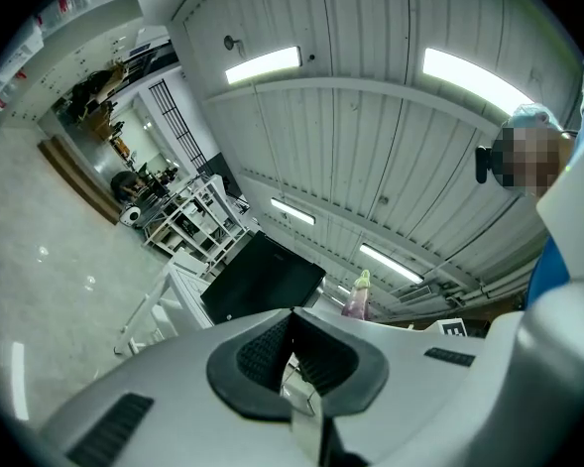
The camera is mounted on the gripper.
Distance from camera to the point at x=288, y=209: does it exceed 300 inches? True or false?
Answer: False.
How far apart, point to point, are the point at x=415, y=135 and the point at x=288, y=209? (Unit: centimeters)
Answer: About 256.1 centimeters.
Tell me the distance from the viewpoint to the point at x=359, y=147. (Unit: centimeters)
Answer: About 164.3 centimeters.
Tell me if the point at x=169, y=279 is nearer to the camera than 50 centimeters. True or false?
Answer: False.
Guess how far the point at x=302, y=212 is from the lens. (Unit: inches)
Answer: About 118.1 inches.
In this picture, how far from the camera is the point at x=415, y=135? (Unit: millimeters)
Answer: About 1106 millimeters.
